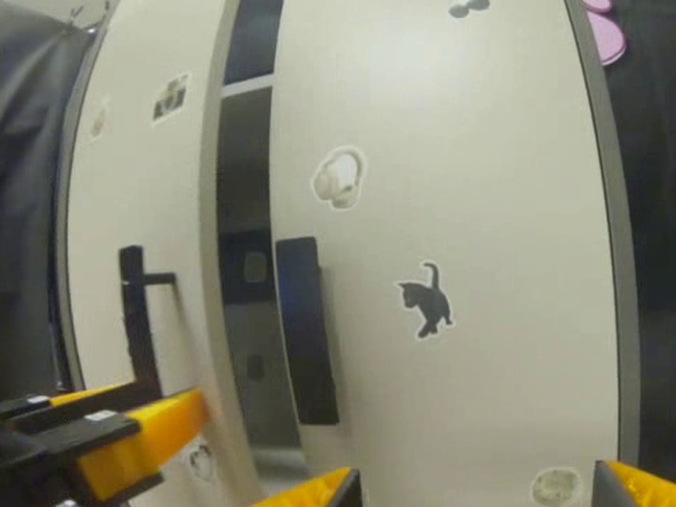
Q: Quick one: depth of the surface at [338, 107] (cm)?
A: Approximately 34 cm.
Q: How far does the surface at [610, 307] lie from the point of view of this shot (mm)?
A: The depth is 262 mm.
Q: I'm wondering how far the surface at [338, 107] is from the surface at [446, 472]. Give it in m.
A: Roughly 0.33 m in a straight line.
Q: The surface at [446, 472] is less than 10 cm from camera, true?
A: no
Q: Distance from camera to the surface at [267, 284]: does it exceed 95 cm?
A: no
